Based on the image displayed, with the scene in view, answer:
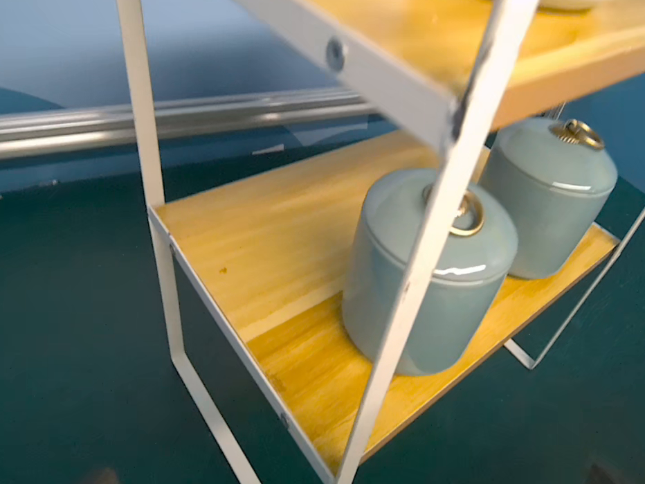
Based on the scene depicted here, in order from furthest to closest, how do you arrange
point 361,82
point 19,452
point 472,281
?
point 19,452, point 472,281, point 361,82

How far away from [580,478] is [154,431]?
1.137 ft

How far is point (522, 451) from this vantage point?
0.398 meters

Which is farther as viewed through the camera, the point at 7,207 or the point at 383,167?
the point at 7,207

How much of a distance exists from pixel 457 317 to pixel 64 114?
1.477 feet

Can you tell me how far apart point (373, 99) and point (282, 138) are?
55.3 centimetres

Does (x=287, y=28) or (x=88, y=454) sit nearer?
(x=287, y=28)

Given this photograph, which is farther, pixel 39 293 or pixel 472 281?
pixel 39 293

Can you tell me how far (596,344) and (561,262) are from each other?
0.248m

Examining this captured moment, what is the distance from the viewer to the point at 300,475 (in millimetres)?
365

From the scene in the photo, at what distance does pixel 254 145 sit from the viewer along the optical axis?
628 mm

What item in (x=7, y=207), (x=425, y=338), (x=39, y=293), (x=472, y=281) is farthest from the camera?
(x=7, y=207)

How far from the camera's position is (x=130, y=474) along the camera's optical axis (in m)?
0.351

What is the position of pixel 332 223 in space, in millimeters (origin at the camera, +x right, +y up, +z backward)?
(8, 12, -316)

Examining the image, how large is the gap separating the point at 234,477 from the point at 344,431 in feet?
0.558

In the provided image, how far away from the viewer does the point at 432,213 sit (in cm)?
10.6

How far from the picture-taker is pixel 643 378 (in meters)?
0.465

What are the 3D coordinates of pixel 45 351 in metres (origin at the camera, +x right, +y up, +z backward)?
(-0.225, -0.082, -0.404)

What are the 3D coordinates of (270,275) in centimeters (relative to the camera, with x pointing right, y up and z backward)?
(-3.0, -1.8, -28.1)

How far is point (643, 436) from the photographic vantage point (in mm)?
422

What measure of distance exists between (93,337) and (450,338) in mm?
323

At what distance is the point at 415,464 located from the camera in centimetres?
38.0

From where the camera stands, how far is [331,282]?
0.283 metres
